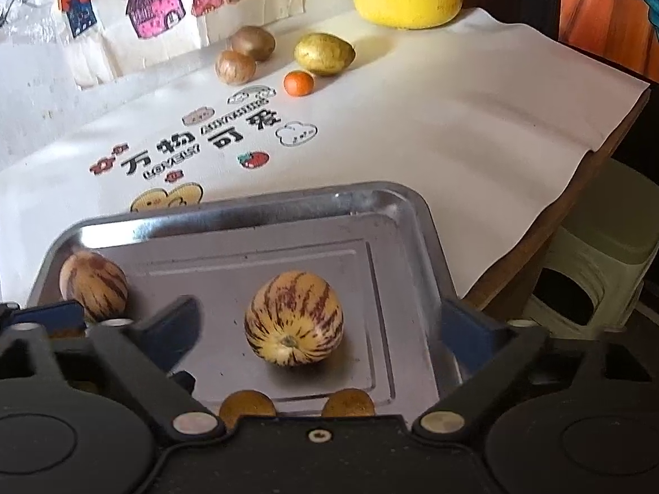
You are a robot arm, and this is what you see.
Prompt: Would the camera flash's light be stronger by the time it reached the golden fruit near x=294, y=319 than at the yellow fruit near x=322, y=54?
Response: Yes

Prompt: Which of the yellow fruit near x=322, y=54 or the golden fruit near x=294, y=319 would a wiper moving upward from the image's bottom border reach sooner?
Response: The golden fruit

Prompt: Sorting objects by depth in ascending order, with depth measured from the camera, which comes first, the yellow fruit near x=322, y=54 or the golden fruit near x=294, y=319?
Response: The golden fruit

